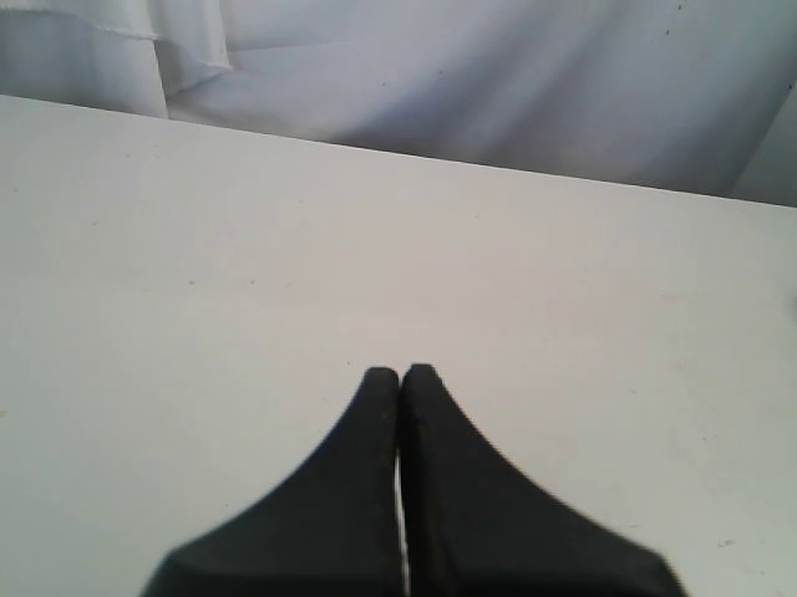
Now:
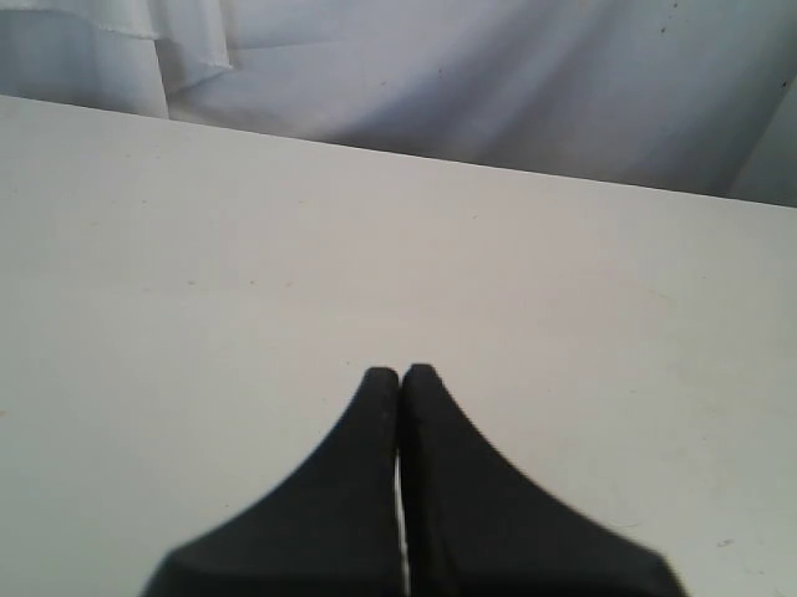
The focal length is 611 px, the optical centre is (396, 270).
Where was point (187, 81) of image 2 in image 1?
[186, 82]
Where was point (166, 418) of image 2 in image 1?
[164, 418]
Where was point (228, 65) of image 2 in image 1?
[228, 66]
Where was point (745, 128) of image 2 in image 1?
[747, 129]
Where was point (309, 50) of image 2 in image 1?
[309, 50]
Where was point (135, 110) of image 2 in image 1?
[133, 109]
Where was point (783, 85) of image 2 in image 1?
[786, 85]
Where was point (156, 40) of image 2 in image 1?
[155, 40]
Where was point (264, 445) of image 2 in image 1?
[264, 446]
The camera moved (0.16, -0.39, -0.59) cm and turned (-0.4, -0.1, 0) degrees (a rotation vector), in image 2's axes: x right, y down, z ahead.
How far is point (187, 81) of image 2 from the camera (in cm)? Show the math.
Same point in image 1: (186, 82)
Lens distortion: small
Without the rotation = (186, 82) rotated by (0.4, 0.1, 0) degrees = (187, 77)
Parallax in y = 77 - 81 = -4 px, too small to triangulate
Estimated depth: about 80.9 cm
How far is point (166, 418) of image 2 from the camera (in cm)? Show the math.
Same point in image 1: (164, 418)
Lens distortion: small
Without the rotation = (164, 418) rotated by (0.4, 0.1, 0) degrees = (166, 413)
Parallax in y = 413 - 418 = -5 px, too small to triangulate
Estimated depth: about 34.1 cm
